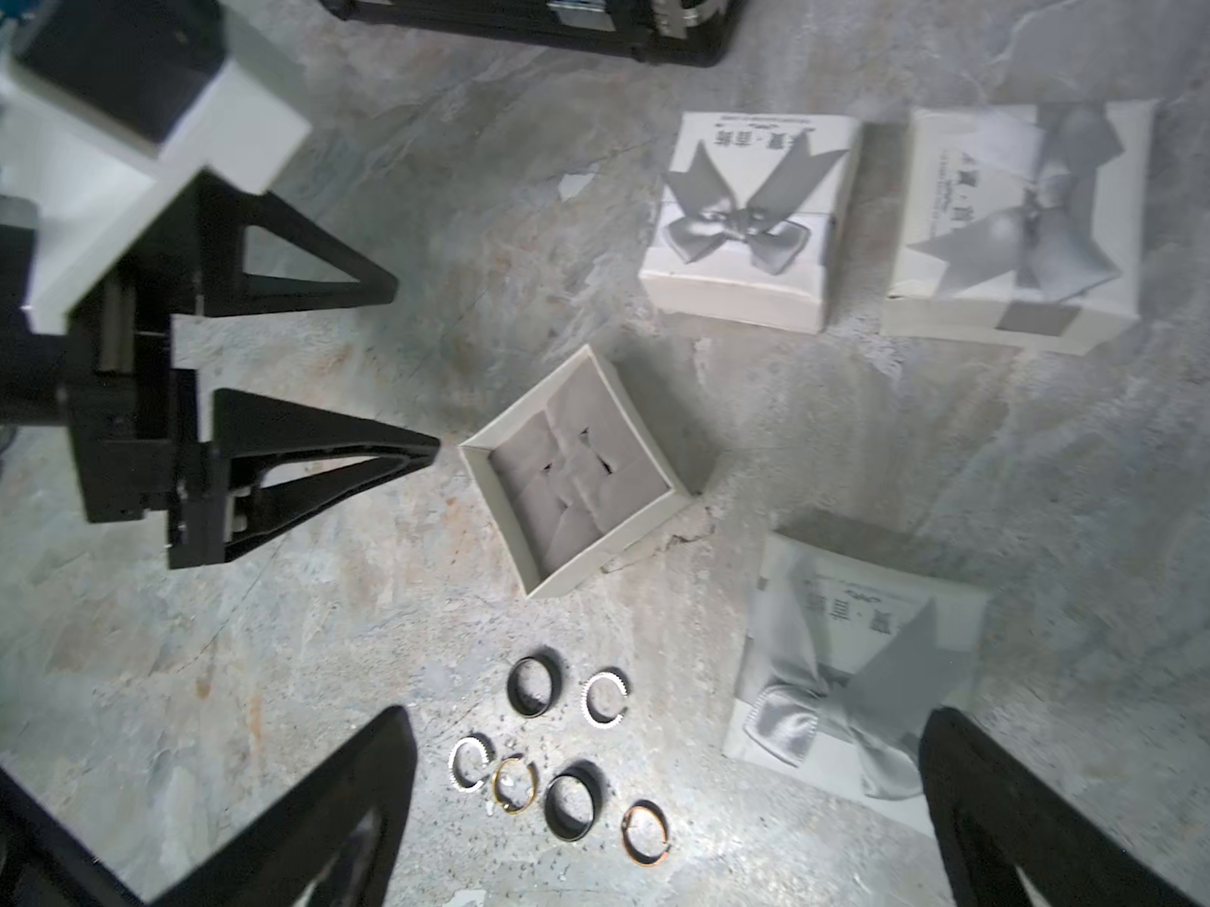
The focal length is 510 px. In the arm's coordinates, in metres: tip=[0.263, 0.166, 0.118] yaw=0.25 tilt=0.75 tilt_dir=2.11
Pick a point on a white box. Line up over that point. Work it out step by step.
White box: pixel (538, 587)
Where the gripper would land: (733, 665)
Error right in the image: about -0.075 m
Error up in the image: about 0.025 m
Image right, in the arm's axes = (cos(yaw), sin(yaw)) = (cos(0.25), sin(0.25)) = (0.969, 0.247)
Image up, in the arm's axes = (-sin(yaw), cos(yaw)) = (-0.247, 0.969)
Move = error right * image right + error up * image up = -0.075 * (0.969, 0.247) + 0.025 * (-0.247, 0.969) = (-0.079, 0.006) m
Target = tip + move = (0.263, 0.166) + (-0.079, 0.006) = (0.184, 0.172) m
Length of the move = sqrt((-0.079)^2 + 0.006^2) = 0.079 m
Lined up before the move (within 0.02 m)? 0.079 >= 0.02, so no
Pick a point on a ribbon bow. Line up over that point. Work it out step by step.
Ribbon bow: pixel (715, 221)
Where the gripper would land: (733, 665)
Error right in the image: about 0.001 m
Error up in the image: about 0.158 m
Image right, in the arm's axes = (cos(yaw), sin(yaw)) = (cos(0.25), sin(0.25)) = (0.969, 0.247)
Image up, in the arm's axes = (-sin(yaw), cos(yaw)) = (-0.247, 0.969)
Move = error right * image right + error up * image up = 0.001 * (0.969, 0.247) + 0.158 * (-0.247, 0.969) = (-0.038, 0.153) m
Target = tip + move = (0.263, 0.166) + (-0.038, 0.153) = (0.225, 0.319) m
Length of the move = sqrt((-0.038)^2 + 0.153^2) = 0.158 m
Lined up before the move (within 0.02 m)? 0.158 >= 0.02, so no
